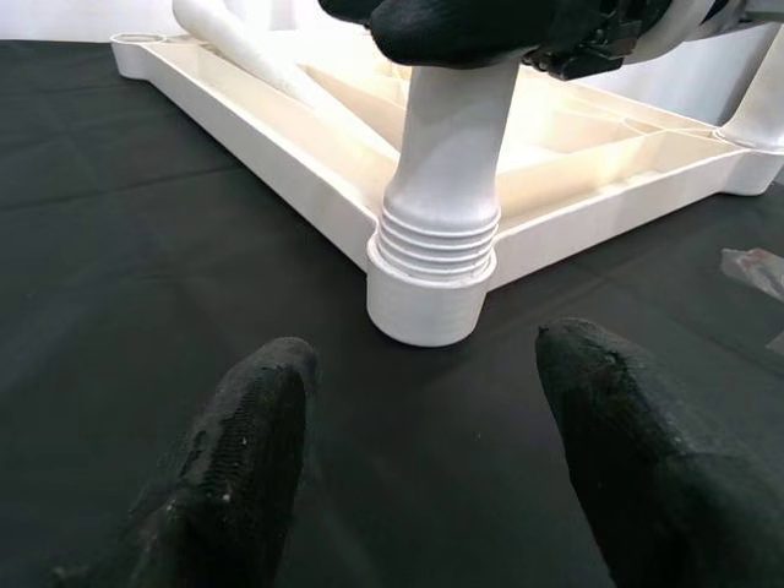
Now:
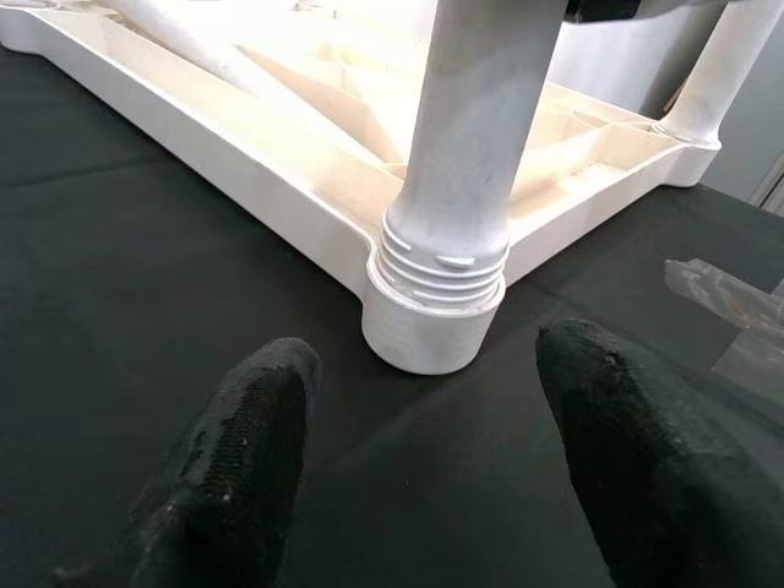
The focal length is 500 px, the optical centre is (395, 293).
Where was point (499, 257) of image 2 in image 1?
moved
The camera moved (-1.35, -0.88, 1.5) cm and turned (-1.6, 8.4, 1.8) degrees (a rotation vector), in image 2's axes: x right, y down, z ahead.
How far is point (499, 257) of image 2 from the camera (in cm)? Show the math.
In image 1: it moved, so can't triangulate
Estimated depth ≈ 17.3 cm
